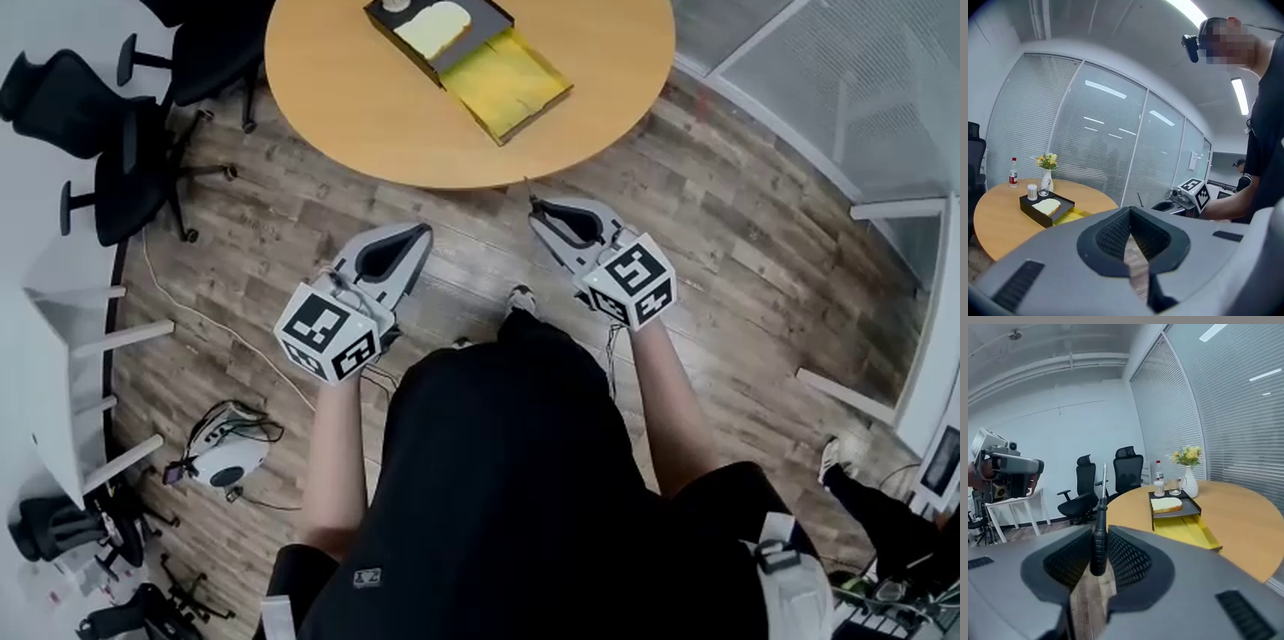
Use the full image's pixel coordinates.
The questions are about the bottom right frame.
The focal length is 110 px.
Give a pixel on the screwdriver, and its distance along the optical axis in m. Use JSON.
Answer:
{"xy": [1099, 533], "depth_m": 0.105}

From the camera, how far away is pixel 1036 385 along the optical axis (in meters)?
1.313

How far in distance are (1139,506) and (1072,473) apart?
1.573 metres

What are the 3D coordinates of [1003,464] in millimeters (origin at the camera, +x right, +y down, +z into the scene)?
(-202, -25, 123)

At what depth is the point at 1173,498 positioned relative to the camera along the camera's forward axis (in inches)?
22.12

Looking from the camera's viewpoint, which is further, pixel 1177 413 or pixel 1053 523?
pixel 1053 523

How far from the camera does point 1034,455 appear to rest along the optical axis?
1.585 m

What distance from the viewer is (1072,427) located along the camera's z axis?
5.653 feet

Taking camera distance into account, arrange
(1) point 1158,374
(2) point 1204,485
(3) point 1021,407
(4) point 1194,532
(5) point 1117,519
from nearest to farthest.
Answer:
(4) point 1194,532, (5) point 1117,519, (2) point 1204,485, (1) point 1158,374, (3) point 1021,407

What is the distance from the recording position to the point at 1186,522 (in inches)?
19.15

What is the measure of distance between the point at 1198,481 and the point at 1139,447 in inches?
52.02

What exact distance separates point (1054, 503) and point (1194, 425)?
7.825 ft

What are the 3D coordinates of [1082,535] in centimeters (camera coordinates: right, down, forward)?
(-3.4, 4.4, 8.3)

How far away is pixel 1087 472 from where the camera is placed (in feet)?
5.640

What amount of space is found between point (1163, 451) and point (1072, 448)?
4.889 feet

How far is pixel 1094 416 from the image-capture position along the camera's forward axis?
180.5 centimetres

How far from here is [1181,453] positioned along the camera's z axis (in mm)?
694

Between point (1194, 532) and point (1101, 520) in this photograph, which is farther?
point (1194, 532)
